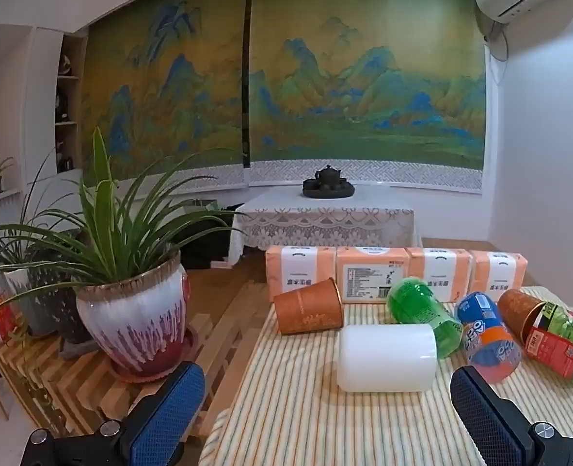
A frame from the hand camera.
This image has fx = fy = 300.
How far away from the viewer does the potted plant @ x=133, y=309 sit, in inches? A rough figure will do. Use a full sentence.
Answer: In this image, the depth of the potted plant @ x=133, y=309 is roughly 11 in.
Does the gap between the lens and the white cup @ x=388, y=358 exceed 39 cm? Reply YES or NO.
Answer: NO
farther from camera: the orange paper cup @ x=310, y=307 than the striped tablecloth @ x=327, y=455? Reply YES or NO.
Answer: YES
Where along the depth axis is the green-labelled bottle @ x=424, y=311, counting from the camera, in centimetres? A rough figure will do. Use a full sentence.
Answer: Along the camera's viewing axis, the green-labelled bottle @ x=424, y=311 is 32 cm out.
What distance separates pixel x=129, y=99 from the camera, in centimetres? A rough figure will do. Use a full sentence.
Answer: The distance from the camera to pixel x=129, y=99 is 183 cm.
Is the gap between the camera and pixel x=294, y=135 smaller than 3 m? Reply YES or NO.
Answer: YES
